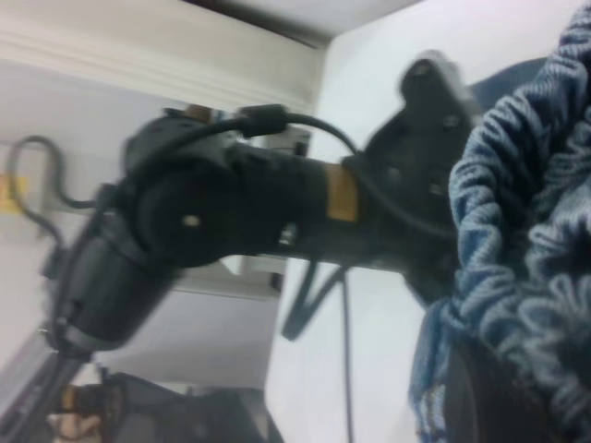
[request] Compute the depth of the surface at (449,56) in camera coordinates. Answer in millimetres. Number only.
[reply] 544
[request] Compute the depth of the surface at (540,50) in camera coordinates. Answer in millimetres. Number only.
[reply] 433
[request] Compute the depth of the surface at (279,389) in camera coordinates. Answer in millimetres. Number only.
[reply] 824
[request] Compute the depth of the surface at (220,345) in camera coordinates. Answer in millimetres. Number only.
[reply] 3056
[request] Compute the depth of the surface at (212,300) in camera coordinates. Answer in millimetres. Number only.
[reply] 2978
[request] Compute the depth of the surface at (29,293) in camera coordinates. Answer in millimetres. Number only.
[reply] 2862
